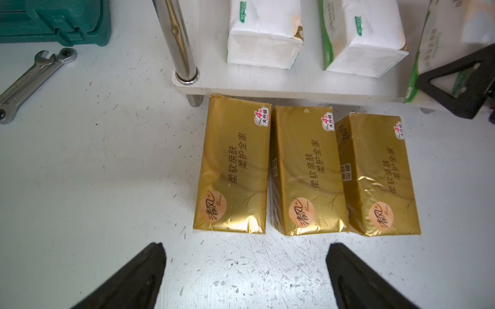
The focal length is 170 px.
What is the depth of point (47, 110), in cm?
25.7
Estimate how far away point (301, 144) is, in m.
0.219
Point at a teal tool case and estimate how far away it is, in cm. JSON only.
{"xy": [71, 23], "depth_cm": 24.6}
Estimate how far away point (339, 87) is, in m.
0.255
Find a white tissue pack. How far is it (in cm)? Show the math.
Location: (265, 33)
Edges: (228, 33), (302, 34)
Apparent span = √((302 − 228)² + (34 − 33)²) = 74 px
Real span ≈ 8.5 cm
Depth = focal length × real span ÷ apparent span = 170 × 8.5 ÷ 74 = 19.5 cm
